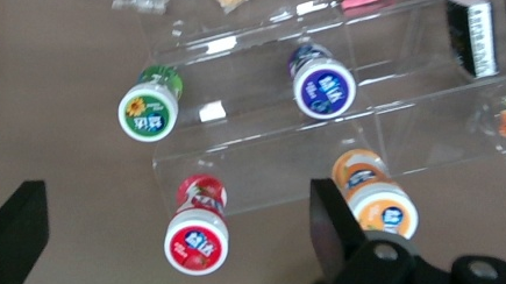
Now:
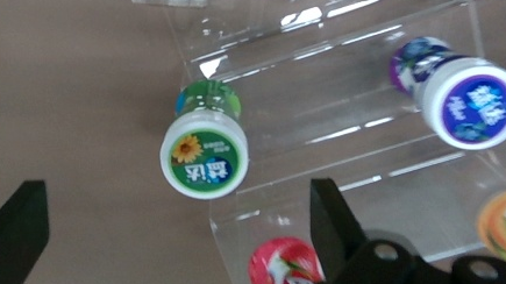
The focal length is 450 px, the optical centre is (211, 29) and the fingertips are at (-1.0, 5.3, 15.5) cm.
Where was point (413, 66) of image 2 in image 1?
[297, 63]
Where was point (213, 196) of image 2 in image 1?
[152, 139]
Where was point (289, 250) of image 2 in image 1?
[202, 181]
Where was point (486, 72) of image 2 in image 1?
[330, 68]
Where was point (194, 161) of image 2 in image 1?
[140, 115]
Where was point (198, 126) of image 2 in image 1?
[143, 92]
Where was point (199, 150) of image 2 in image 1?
[144, 108]
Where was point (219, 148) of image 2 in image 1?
[156, 107]
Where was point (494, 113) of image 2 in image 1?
[335, 94]
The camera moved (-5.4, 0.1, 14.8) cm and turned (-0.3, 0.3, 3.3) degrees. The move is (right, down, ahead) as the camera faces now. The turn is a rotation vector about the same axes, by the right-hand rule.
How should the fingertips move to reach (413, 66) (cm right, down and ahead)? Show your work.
In image 1: (297, 63)
Lens distortion: small
With the camera's turn undone = (297, 63) rotated by (0.3, -0.3, -3.3) degrees = (296, 56)
Disparity in x = 296 - 413 = -117 px
Pixels from centre = 296 - 211 = 85 px
Depth = (focal length * move right - pixels from centre * move ahead) / disparity = (450 * (-5.4) - 85 * 14.8) / (-117) = (-2430 - 1258) / (-117) = -3688 / (-117) = 31.5 cm
Right of the camera ~ 14.3 cm
Down from the camera ~ 2.6 cm
From the fingertips = (right, down, depth) - fingertips = (14.3, 2.6, 31.5) - (-1.0, 5.3, 15.5) = (15.3, -2.7, 16.0) cm
Is that point where the fingertips would close? no
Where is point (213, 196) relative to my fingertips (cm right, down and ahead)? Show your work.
In image 1: (152, 139)
Lens distortion: small
With the camera's turn undone = (152, 139) rotated by (0.3, -0.3, -3.3) degrees = (156, 140)
Disparity in x = 156 - 213 = -57 px
Pixels from centre = 156 - 211 = -55 px
Depth = (focal length * move right - pixels from centre * move ahead) / disparity = (450 * (-5.4) - (-55) * 14.8) / (-57) = (-2430 - (-814)) / (-57) = -1616 / (-57) = 28.4 cm
Right of the camera = (x - centre x) * depth / focal length = (213 - 211) * 28.4 / 450 = 0.1 cm
Down from the camera = (y - centre y) * depth / focal length = (196 - 29) * 28.4 / 450 = 10.5 cm
From the fingertips = (right, down, depth) - fingertips = (0.1, 10.5, 28.4) - (-1.0, 5.3, 15.5) = (1.1, 5.2, 12.9) cm
Is that point where the fingertips would close? no
